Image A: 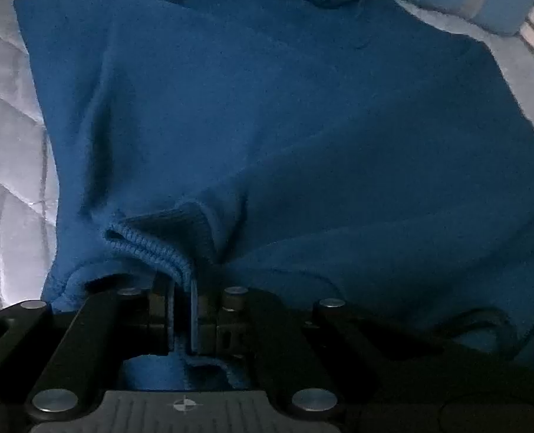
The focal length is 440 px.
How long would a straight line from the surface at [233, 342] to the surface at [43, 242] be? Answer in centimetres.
11.8cm

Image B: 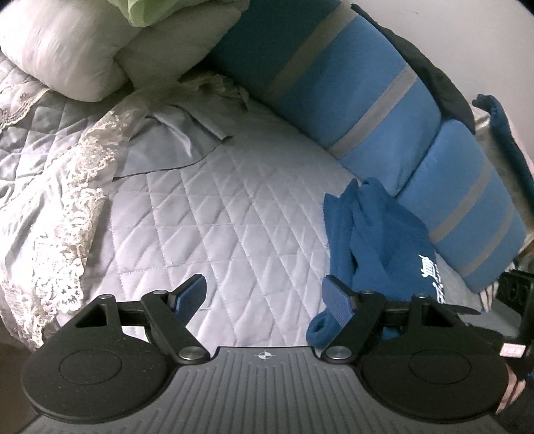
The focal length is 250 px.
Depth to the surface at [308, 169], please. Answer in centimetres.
45.9cm

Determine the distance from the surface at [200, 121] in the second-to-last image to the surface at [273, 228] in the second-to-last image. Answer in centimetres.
7.4cm

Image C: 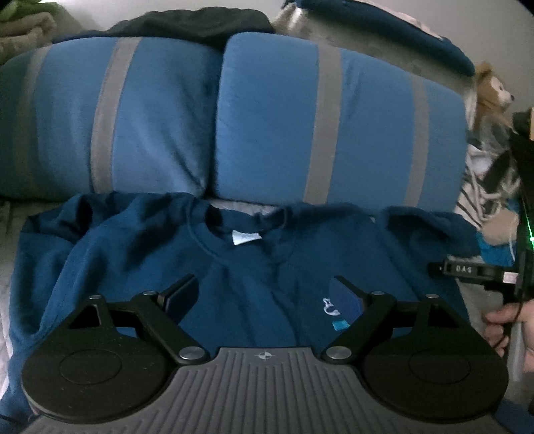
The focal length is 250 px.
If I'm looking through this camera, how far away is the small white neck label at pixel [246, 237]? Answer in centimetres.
34.5cm

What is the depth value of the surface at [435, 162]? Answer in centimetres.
43.0cm

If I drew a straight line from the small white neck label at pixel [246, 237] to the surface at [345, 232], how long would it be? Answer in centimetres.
15.2cm

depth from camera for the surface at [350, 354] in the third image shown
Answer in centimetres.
6.0cm

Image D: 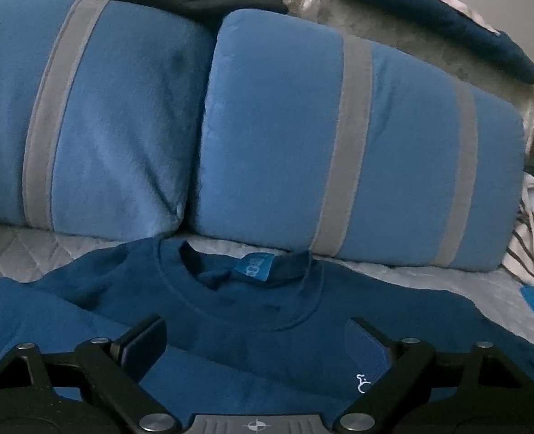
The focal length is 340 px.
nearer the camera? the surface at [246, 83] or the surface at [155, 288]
the surface at [155, 288]

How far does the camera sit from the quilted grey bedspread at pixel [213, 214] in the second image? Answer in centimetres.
27.2cm

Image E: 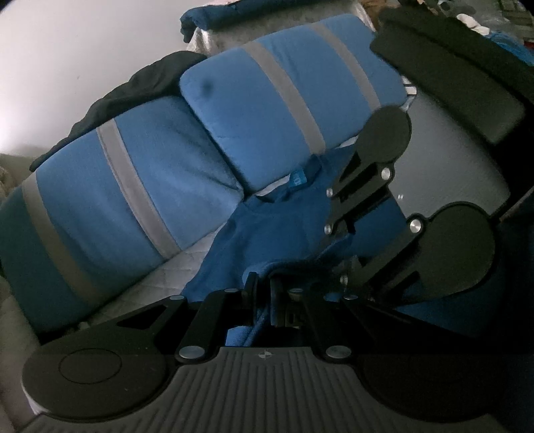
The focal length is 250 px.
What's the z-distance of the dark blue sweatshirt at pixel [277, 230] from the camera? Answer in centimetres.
36.8cm

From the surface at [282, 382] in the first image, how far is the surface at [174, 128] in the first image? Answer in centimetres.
18.4cm

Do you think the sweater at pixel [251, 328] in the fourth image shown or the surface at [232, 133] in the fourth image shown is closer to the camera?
the sweater at pixel [251, 328] in the fourth image shown

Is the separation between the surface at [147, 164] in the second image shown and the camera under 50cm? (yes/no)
yes

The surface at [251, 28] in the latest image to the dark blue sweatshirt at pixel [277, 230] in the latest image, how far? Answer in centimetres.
56.3cm

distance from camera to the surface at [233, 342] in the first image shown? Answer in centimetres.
10.4cm

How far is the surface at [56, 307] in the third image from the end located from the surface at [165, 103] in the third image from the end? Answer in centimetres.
32.3cm

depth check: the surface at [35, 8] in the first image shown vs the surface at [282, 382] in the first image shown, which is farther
the surface at [35, 8] in the first image shown

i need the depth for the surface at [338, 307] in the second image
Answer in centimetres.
11.5cm

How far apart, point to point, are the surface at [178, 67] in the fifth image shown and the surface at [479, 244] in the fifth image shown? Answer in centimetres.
57.7cm

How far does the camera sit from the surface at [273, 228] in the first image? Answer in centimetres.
21.4cm

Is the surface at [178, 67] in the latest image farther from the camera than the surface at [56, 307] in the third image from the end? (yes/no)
yes

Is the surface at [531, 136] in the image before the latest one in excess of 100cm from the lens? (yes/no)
no

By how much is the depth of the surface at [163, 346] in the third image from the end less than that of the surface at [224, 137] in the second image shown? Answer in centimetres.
29.1cm

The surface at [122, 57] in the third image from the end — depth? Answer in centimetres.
29.7cm

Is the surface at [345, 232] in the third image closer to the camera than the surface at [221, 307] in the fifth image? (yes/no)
no

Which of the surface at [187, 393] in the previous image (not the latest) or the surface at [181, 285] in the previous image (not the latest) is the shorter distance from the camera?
the surface at [187, 393] in the previous image (not the latest)

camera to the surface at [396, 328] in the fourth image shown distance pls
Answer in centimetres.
34.1cm

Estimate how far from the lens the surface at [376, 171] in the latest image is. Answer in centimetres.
15.1cm

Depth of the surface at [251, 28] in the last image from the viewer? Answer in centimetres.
52.2cm

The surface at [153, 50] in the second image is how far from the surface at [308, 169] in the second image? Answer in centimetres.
34.2cm

